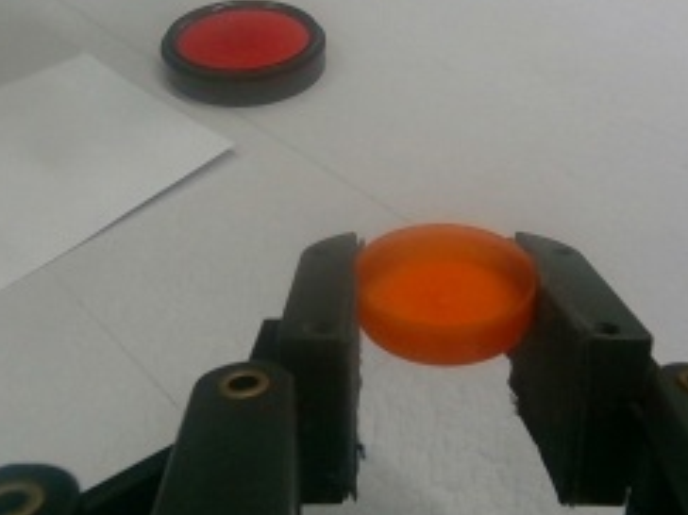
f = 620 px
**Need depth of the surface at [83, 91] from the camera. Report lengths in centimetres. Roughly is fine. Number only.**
26

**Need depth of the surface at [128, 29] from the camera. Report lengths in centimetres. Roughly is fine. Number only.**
29

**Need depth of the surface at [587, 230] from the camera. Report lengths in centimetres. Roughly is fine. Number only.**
20

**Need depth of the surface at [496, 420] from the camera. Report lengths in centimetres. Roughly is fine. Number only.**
15

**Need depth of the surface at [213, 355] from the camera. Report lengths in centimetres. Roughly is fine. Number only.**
17

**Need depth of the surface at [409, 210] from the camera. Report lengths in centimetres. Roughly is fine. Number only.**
21

